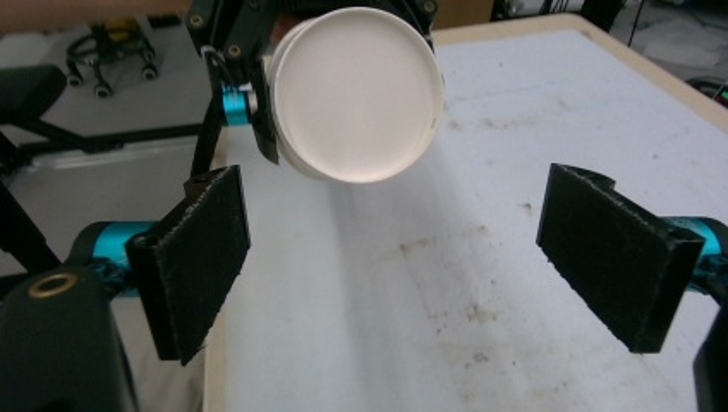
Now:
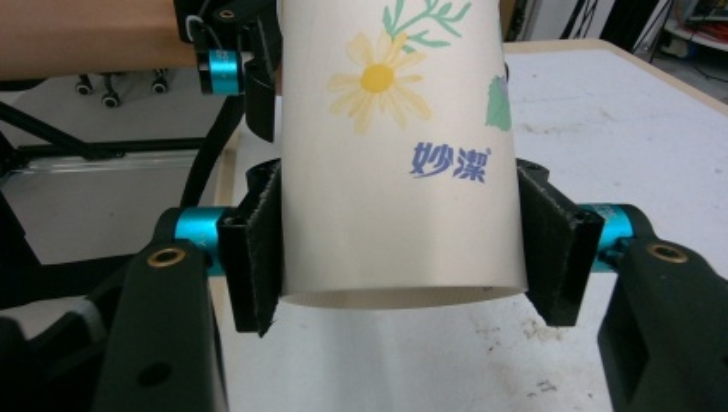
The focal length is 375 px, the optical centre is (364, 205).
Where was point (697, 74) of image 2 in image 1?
[694, 22]
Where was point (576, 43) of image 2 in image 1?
[549, 21]
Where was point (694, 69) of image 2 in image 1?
[690, 16]
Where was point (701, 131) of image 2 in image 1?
[647, 115]
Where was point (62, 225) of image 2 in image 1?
[73, 220]
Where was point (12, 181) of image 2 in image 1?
[19, 179]
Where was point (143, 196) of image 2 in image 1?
[146, 186]
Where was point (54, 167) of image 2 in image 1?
[56, 163]
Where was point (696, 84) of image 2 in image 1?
[692, 33]
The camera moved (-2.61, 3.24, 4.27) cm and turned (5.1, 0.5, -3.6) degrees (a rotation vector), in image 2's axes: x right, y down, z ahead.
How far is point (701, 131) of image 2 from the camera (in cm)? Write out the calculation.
Match in image 1: (647, 115)
Lens distortion: small
Corrected for the turn = (647, 115) rotated by (-5.1, -0.5, 3.6) degrees = (642, 167)
Parallax in x = 642 - 701 = -59 px
Pixels from centre = 642 - 364 = 278 px
Depth = (focal length * move right - pixels from centre * move ahead) / parallax = (375 * (-2.61) - 278 * 4.27) / (-59) = (-978.75 - 1187.06) / (-59) = -2165.81 / (-59) = 36.7 cm
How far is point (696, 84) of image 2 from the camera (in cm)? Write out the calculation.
Match in image 1: (692, 33)
Lens distortion: small
Corrected for the turn = (692, 33) rotated by (-5.1, -0.5, 3.6) degrees = (684, 93)
Parallax in x = 684 - 696 = -12 px
Pixels from centre = 684 - 364 = 320 px
Depth = (focal length * move right - pixels from centre * move ahead) / parallax = (375 * (-2.61) - 320 * 4.27) / (-12) = (-978.75 - 1366.4) / (-12) = -2345.15 / (-12) = 195.4 cm
